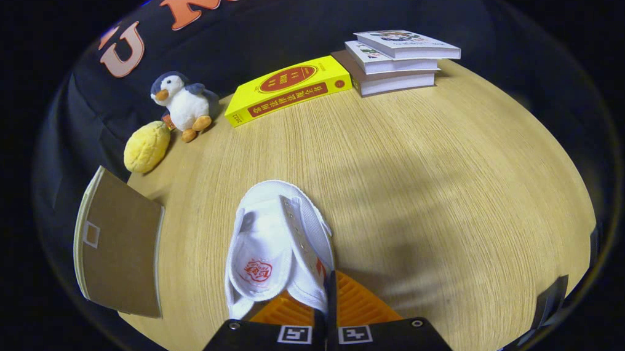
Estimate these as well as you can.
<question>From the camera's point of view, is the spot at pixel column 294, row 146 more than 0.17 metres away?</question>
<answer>yep</answer>
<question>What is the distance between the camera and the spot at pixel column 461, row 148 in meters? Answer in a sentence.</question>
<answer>The spot at pixel column 461, row 148 is at a depth of 0.202 metres.</answer>
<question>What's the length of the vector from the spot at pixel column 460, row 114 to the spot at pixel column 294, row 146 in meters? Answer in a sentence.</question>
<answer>Taking depth into account, the spot at pixel column 460, row 114 and the spot at pixel column 294, row 146 are 0.263 metres apart.</answer>
